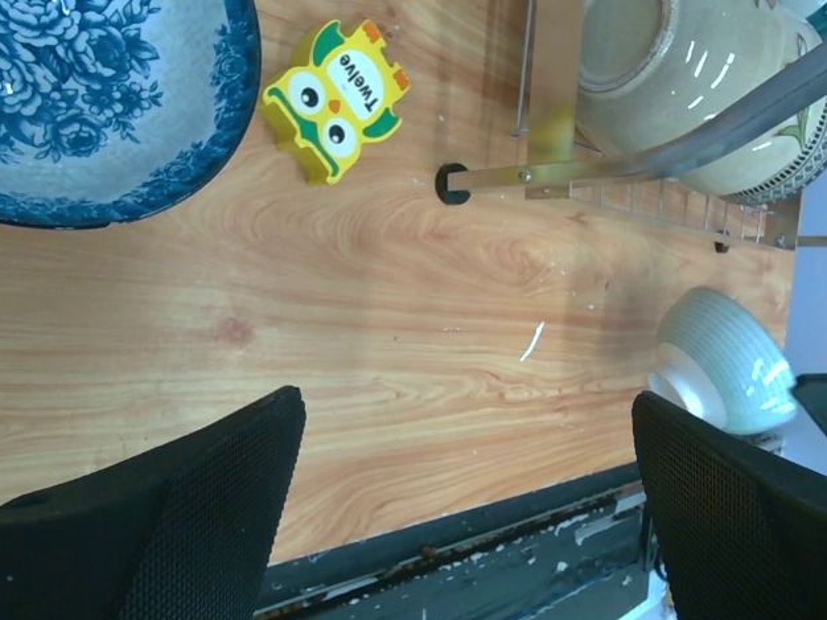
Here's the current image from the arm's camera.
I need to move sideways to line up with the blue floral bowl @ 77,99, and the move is 13.4 centimetres left.
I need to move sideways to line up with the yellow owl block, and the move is 6.4 centimetres left.
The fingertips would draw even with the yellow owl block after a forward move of 15.0 centimetres.
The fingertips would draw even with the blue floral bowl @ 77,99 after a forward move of 9.8 centimetres.
